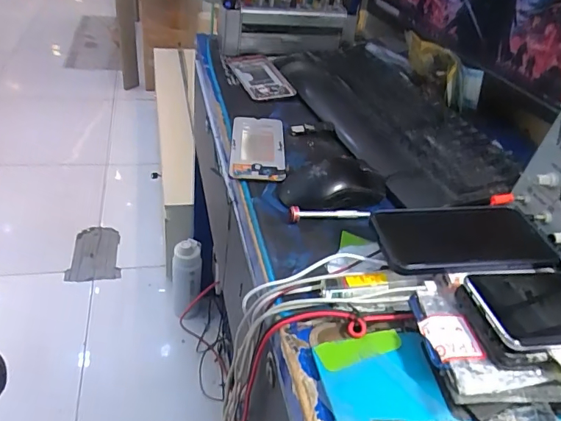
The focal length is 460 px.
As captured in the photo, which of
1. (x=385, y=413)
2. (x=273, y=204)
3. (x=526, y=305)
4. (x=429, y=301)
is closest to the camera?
(x=385, y=413)

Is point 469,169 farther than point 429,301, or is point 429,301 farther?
point 469,169

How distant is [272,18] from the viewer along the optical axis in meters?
0.890

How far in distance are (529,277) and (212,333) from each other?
1.111 meters

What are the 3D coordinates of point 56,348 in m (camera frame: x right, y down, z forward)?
(-0.759, 0.468, 1.510)

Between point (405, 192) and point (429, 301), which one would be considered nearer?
point (429, 301)

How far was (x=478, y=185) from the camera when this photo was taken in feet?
1.801

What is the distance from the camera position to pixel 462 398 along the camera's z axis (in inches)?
13.77

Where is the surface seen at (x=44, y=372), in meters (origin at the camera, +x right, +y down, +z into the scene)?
(-0.798, 0.545, 1.501)

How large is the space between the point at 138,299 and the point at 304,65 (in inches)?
39.40

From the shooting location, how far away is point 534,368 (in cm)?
34.4

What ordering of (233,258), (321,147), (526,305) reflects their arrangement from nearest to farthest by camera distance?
(526,305)
(321,147)
(233,258)

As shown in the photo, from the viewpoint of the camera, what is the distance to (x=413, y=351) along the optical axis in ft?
1.265

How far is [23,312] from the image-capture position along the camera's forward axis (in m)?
1.477

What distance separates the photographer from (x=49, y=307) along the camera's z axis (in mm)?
1491

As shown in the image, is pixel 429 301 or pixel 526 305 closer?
pixel 429 301

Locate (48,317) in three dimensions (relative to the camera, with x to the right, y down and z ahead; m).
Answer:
(-0.781, 0.361, 1.498)

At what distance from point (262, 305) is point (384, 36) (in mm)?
786

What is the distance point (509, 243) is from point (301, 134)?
320mm

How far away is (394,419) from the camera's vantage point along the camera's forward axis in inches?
13.20

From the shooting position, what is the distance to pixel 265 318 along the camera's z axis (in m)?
0.416

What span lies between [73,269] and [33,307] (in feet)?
0.626

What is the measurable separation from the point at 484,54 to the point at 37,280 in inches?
55.49
